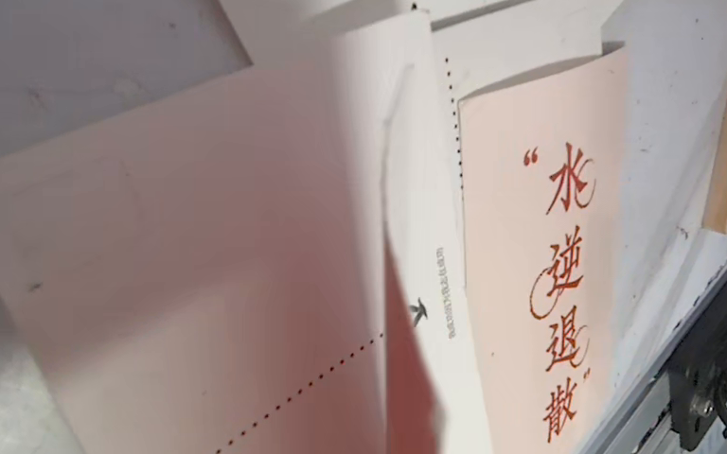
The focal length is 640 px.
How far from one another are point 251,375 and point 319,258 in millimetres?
30

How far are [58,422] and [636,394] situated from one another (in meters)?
0.256

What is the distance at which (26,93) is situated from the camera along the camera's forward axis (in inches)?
4.40

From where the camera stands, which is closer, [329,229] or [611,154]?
[329,229]

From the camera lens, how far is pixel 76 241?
0.395 feet

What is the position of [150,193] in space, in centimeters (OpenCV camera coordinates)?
(-4.0, -0.6, 12.7)

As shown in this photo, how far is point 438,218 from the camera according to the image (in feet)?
0.571

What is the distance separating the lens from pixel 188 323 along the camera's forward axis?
136 millimetres

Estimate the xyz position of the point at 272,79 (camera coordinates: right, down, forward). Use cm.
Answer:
(-1.8, -2.8, 13.6)

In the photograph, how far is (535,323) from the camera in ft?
0.702

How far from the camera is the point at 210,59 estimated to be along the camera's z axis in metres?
0.130

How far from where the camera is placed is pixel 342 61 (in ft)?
0.477

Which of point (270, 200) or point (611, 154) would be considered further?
point (611, 154)

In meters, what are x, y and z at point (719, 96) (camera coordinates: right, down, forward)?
(0.164, -0.056, 0.280)

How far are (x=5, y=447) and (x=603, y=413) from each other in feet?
0.761

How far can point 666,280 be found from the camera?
11.36 inches

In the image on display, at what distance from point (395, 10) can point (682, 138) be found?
6.86 inches

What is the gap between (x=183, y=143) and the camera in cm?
12.9

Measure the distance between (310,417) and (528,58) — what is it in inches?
4.43

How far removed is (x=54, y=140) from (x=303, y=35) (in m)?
0.052
